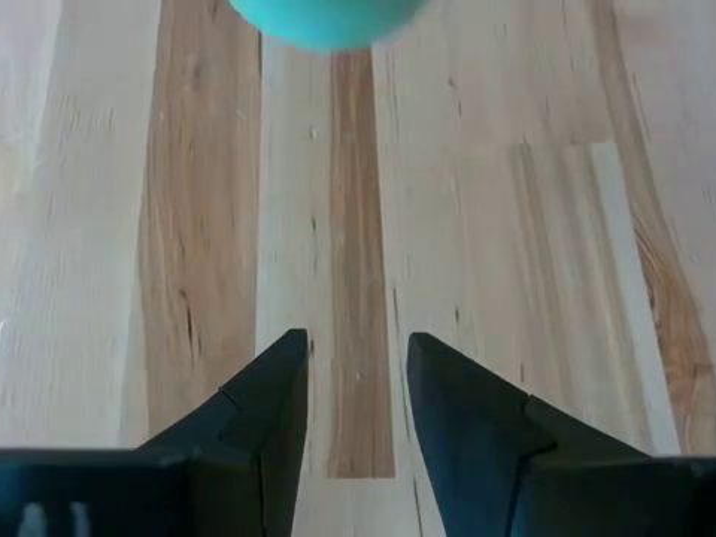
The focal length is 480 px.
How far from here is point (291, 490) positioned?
0.264 ft

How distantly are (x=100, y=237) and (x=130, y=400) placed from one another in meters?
0.060

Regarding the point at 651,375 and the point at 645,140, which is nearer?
the point at 651,375

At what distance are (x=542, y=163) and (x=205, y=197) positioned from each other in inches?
4.91

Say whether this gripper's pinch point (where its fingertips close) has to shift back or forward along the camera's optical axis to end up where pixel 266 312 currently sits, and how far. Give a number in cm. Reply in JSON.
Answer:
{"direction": "forward", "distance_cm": 5.4}

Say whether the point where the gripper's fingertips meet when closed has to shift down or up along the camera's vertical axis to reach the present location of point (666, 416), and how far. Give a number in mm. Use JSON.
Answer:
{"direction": "down", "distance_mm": 26}

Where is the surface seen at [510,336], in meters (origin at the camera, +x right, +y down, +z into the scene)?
(0.050, 0.022, 0.163)

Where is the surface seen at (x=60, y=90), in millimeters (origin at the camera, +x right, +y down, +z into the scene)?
(-121, -73, 188)

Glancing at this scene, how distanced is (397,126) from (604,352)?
0.352ft

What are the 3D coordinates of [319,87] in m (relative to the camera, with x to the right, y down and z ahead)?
(-0.015, -0.071, 0.190)

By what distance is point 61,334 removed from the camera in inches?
6.25

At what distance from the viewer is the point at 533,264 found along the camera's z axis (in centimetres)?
17.1

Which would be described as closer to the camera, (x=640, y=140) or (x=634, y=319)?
(x=634, y=319)

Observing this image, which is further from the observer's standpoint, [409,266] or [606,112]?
[606,112]

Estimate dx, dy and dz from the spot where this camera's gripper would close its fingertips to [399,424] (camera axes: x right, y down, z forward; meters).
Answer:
(0.011, 0.029, 0.044)

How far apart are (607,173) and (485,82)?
0.057m

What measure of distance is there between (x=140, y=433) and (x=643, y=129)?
0.209 meters

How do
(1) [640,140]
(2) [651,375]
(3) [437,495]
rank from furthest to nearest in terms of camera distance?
1. (1) [640,140]
2. (2) [651,375]
3. (3) [437,495]

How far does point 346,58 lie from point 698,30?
14.0 centimetres

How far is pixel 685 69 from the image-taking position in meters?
0.196

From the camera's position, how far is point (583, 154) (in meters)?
0.184

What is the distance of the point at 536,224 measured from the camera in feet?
0.575

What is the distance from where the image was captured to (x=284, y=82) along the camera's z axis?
190 millimetres

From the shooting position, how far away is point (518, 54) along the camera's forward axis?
0.645ft

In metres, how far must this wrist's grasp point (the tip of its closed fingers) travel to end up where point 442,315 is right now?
0.061

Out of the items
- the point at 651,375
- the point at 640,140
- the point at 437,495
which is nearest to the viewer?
the point at 437,495

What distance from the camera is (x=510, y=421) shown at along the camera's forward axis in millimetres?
68
